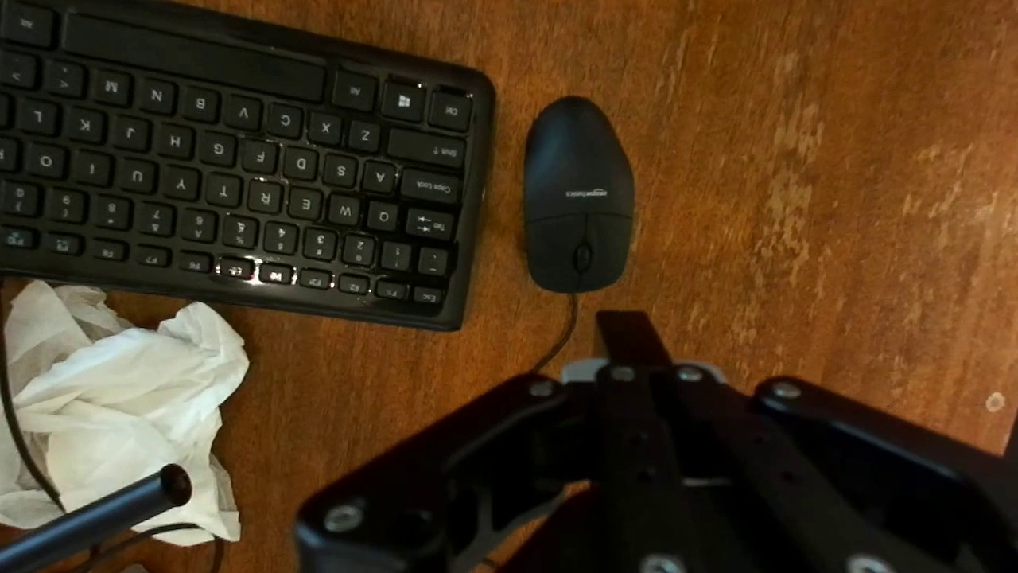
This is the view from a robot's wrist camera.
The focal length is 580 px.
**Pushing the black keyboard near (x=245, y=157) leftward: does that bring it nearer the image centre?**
no

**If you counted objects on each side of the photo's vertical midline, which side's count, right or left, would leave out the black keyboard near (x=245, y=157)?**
right

